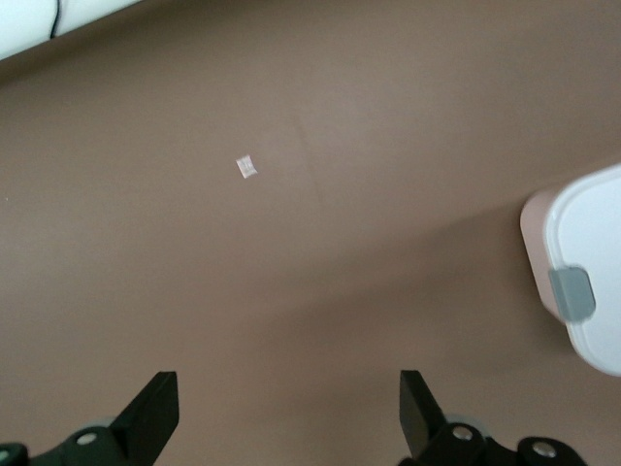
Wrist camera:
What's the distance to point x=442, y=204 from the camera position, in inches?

21.9

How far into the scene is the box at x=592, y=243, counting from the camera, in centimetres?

40.8

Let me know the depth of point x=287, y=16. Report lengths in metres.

0.537

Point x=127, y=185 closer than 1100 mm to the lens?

Yes.

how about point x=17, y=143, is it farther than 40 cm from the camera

Yes.

